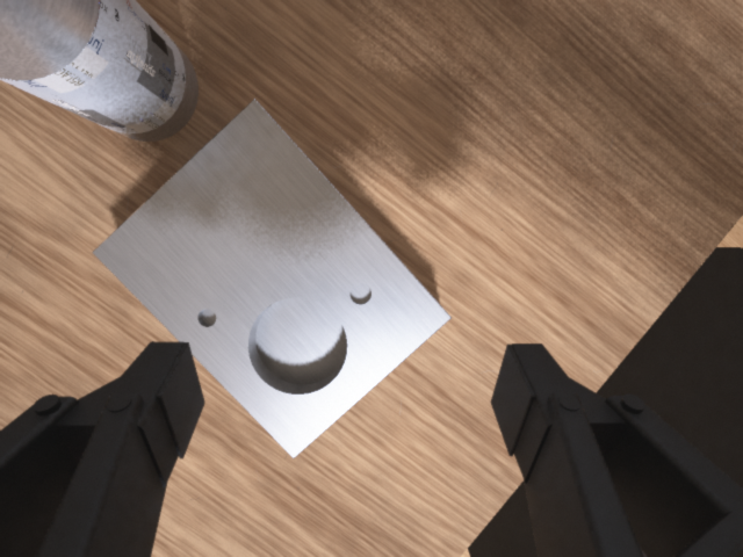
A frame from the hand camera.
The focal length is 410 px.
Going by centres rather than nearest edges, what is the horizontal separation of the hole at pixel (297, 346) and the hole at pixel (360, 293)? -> 3.8cm
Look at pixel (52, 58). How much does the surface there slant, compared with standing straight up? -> 0°
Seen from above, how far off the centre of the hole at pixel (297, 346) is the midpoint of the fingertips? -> 2.8cm
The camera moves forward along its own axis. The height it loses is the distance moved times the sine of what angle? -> 85°
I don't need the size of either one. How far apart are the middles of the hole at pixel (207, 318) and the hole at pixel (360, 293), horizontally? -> 7.1cm
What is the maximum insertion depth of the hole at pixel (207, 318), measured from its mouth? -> 0.5cm
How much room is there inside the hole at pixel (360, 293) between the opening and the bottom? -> 0.3cm
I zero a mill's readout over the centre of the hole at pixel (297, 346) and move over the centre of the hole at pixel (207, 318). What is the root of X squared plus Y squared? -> 4.3cm
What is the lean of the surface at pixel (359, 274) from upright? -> 90°
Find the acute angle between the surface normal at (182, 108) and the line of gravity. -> 90°
